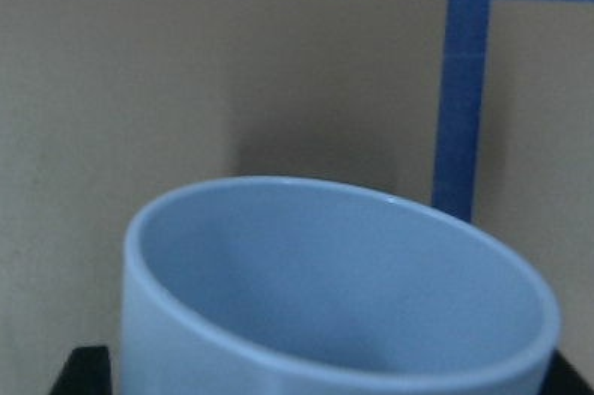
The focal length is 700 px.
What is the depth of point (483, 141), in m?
0.167
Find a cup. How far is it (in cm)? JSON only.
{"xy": [318, 326], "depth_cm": 15.9}
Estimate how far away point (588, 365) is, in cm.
17.6
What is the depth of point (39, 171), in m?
0.171
